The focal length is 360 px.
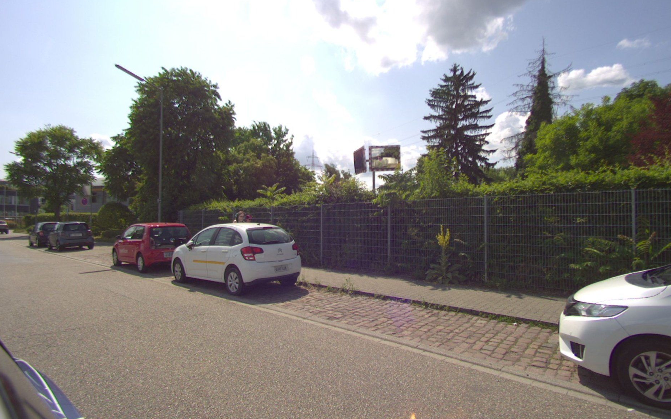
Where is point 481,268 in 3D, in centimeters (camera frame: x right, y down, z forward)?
(329, 129, 808)

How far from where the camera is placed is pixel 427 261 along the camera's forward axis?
8901 mm

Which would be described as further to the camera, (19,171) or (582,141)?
(19,171)

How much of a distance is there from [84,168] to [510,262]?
48.1 meters

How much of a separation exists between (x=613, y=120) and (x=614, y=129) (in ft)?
5.27

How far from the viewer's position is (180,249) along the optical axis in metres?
9.09

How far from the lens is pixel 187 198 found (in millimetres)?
20963

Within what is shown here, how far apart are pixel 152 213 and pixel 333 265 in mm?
13676

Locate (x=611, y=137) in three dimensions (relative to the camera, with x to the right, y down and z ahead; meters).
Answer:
(13.59, -3.46, 17.82)

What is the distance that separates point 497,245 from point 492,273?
65 cm

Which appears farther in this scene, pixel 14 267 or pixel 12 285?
pixel 14 267

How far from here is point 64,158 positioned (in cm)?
3952

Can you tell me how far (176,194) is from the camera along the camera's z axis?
71.6 feet

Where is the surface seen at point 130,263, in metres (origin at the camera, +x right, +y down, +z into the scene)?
(-6.46, 1.66, 11.19)

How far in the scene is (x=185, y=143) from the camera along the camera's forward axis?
71.5 feet

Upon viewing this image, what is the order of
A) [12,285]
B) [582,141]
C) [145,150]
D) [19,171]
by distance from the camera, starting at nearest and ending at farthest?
[12,285], [582,141], [145,150], [19,171]

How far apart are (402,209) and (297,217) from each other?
4343 mm

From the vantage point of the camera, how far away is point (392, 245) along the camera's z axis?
9.97 m

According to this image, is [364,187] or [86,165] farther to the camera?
[86,165]

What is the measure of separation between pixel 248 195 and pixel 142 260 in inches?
577

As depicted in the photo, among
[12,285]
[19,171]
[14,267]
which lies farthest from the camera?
[19,171]

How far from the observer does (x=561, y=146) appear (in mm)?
19566

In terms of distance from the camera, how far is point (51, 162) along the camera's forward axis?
38018 mm
